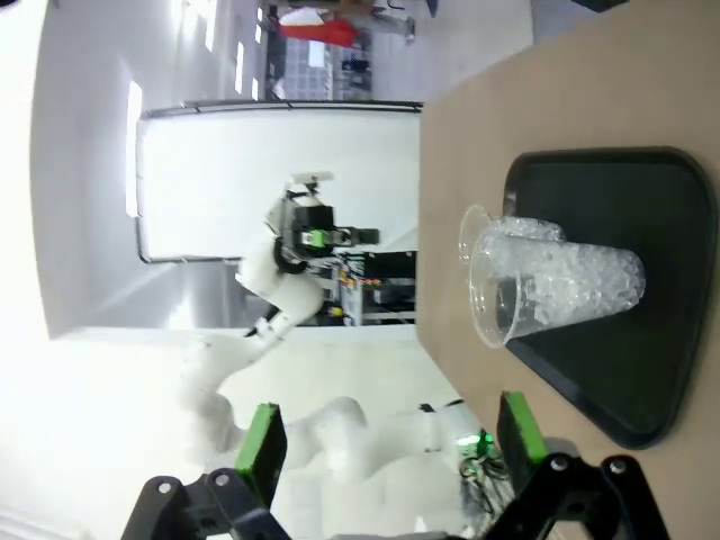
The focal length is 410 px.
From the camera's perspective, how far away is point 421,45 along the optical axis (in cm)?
344.1

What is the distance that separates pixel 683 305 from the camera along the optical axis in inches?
9.85

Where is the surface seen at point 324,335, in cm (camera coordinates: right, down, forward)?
(-17.3, 25.5, 193.1)

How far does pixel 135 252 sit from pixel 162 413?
5.410 feet

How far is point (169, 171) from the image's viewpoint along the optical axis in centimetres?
219.3

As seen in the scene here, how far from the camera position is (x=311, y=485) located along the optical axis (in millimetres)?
2043

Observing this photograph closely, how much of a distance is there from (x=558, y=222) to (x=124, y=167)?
313.9 centimetres

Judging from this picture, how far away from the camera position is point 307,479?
2034mm

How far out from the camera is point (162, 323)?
3.495m

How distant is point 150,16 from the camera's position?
2625mm

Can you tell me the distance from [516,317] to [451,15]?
326.2 centimetres

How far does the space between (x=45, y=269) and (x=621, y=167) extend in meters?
2.429

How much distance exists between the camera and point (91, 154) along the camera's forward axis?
2169 mm

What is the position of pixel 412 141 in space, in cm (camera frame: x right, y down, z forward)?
(30.9, -84.4, 228.3)

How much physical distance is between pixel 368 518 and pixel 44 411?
6.791ft

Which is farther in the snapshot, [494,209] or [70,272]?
[70,272]

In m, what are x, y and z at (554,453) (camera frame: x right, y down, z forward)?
(0.053, 0.047, 0.095)

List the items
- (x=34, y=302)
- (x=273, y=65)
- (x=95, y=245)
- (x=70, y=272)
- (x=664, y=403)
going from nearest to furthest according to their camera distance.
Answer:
(x=664, y=403), (x=34, y=302), (x=70, y=272), (x=95, y=245), (x=273, y=65)

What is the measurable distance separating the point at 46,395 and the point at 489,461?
235.0cm

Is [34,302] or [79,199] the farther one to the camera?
[79,199]

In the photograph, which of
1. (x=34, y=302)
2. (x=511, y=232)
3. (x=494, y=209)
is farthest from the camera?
(x=34, y=302)

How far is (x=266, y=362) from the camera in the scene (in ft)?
6.054

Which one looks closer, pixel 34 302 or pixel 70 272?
pixel 34 302
